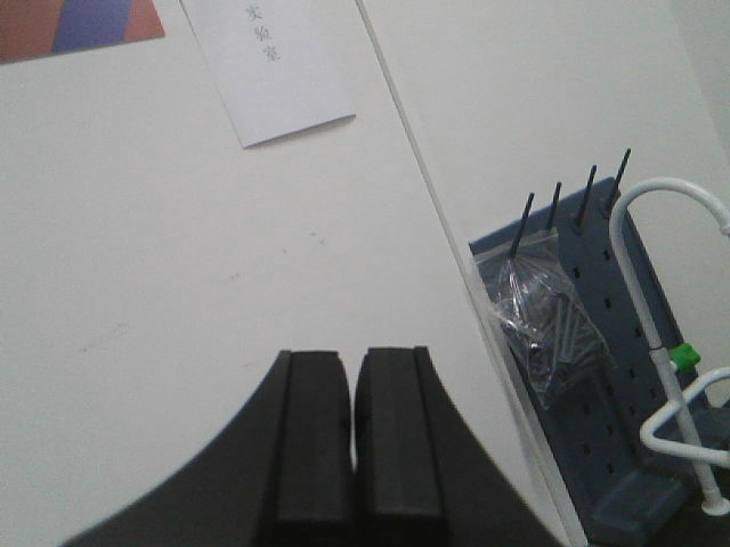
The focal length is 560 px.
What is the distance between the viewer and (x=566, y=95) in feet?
3.805

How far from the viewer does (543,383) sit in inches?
35.96

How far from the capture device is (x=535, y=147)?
3.613ft

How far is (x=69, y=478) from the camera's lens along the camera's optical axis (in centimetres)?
66.0

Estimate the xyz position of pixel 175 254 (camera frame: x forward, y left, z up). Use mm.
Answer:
(770, 240, -10)

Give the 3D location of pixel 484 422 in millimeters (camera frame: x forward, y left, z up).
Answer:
(946, -223, -294)

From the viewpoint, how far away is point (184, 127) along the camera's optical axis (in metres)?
0.805

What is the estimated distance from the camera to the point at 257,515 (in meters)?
0.065

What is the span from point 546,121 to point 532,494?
695mm

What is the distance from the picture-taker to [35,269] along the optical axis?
690mm

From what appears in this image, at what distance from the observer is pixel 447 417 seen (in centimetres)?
9.2

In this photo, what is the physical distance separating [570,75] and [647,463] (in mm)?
772

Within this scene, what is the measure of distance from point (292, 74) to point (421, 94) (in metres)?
0.241

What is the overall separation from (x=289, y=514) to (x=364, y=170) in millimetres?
874

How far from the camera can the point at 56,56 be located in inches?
29.16

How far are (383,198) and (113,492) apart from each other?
0.569 metres

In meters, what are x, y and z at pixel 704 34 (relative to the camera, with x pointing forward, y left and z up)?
(1.306, -0.814, 0.490)

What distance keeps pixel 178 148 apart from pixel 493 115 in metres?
0.588

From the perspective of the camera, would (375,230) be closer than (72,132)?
No

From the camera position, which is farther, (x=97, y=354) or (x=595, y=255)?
(x=595, y=255)

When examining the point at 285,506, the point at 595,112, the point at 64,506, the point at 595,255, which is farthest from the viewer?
the point at 595,112

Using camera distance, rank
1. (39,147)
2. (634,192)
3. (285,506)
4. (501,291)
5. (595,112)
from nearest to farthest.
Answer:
(285,506)
(39,147)
(634,192)
(501,291)
(595,112)

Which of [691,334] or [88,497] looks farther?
[691,334]
